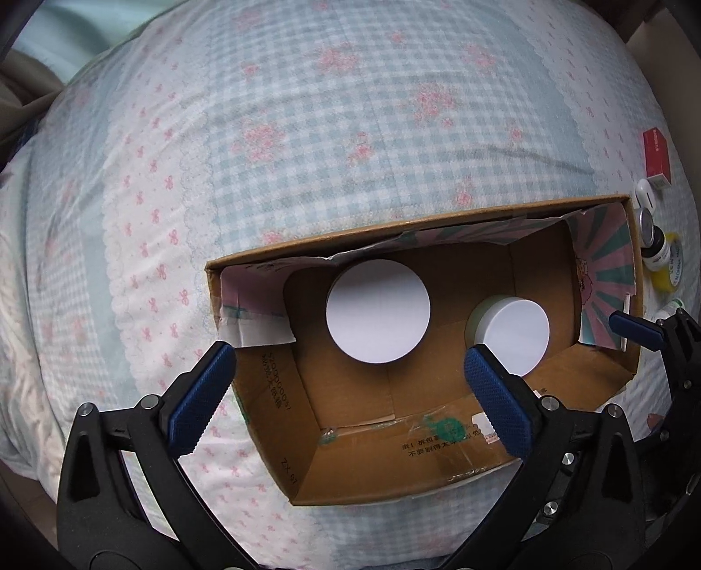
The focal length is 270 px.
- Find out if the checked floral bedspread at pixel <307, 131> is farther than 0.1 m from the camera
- yes
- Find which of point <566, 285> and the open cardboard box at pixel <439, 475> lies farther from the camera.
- point <566, 285>
